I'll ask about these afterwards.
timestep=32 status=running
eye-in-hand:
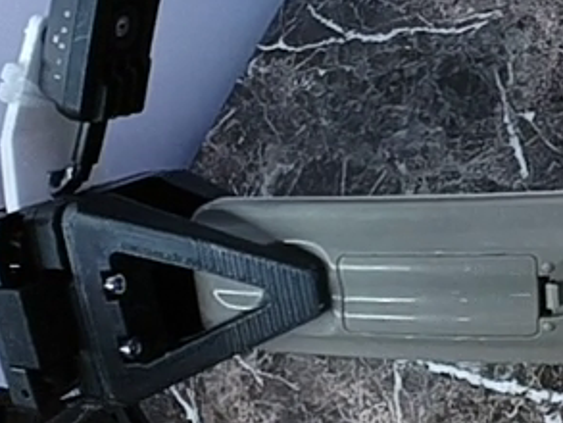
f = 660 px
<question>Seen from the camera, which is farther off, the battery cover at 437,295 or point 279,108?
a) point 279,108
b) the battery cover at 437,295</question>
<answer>a) point 279,108</answer>
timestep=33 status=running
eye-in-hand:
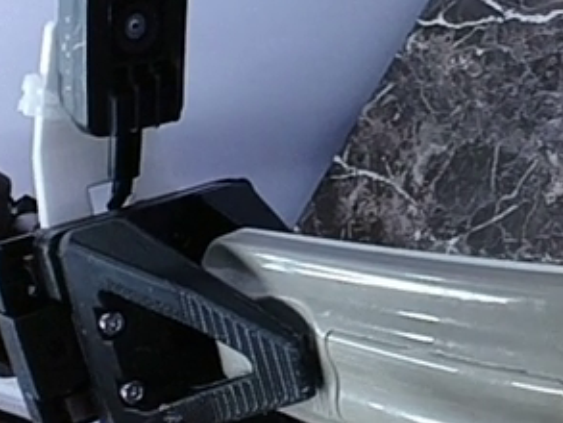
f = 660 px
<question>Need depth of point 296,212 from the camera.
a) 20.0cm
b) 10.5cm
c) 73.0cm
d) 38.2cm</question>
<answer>c) 73.0cm</answer>
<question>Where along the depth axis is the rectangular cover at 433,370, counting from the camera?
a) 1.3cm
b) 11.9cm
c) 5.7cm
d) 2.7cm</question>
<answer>b) 11.9cm</answer>
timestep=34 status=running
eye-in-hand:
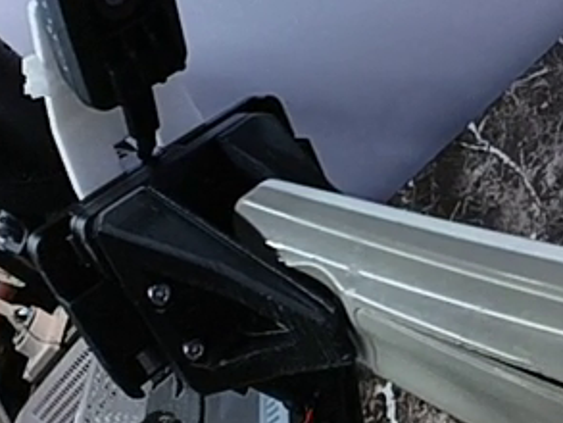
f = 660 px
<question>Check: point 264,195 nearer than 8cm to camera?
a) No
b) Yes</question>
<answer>a) No</answer>
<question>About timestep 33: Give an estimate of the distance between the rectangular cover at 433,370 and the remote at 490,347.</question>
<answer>1.4cm</answer>
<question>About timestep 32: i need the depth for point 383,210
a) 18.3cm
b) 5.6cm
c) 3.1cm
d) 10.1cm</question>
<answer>a) 18.3cm</answer>
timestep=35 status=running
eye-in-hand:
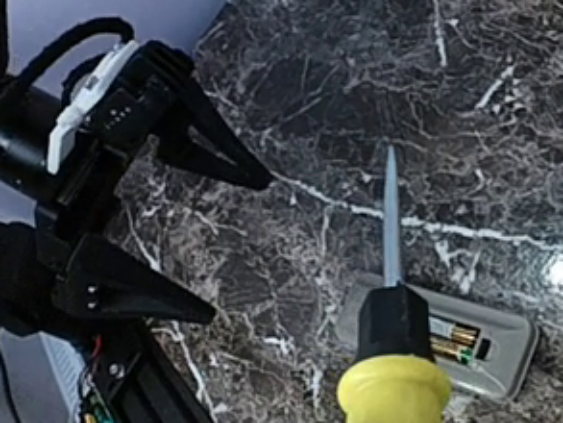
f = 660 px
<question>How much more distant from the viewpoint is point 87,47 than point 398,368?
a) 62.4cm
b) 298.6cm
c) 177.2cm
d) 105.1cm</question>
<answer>a) 62.4cm</answer>
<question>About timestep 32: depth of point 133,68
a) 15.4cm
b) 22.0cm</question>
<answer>b) 22.0cm</answer>
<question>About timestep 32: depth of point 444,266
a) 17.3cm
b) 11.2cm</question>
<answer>a) 17.3cm</answer>
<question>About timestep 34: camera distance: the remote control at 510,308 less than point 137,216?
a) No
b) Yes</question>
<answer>b) Yes</answer>
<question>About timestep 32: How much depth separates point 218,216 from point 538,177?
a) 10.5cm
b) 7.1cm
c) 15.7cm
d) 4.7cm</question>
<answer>c) 15.7cm</answer>
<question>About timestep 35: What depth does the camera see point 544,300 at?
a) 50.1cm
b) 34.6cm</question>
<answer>b) 34.6cm</answer>
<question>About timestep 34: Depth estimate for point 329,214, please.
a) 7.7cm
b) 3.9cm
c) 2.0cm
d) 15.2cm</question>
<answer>d) 15.2cm</answer>
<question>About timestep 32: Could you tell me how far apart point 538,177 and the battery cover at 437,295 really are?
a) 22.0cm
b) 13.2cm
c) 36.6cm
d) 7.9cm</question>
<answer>a) 22.0cm</answer>
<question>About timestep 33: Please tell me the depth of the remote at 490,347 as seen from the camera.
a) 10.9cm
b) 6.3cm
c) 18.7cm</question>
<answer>a) 10.9cm</answer>
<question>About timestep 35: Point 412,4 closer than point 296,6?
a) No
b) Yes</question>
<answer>b) Yes</answer>
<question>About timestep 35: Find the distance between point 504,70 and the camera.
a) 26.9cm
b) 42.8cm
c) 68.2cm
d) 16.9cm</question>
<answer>b) 42.8cm</answer>
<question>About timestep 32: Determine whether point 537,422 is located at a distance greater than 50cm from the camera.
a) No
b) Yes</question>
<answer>a) No</answer>
